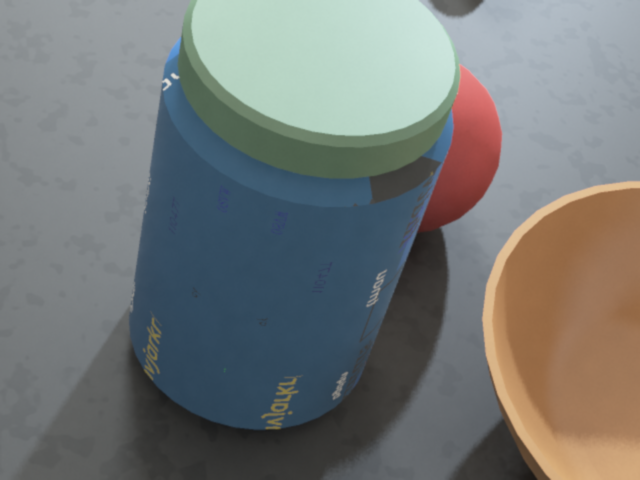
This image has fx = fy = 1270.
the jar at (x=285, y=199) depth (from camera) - 31.5 cm
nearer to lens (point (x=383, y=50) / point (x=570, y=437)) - Point (x=383, y=50)
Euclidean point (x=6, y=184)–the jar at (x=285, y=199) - 16.5 cm
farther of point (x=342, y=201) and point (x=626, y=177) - Point (x=626, y=177)
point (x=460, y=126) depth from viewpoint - 42.6 cm
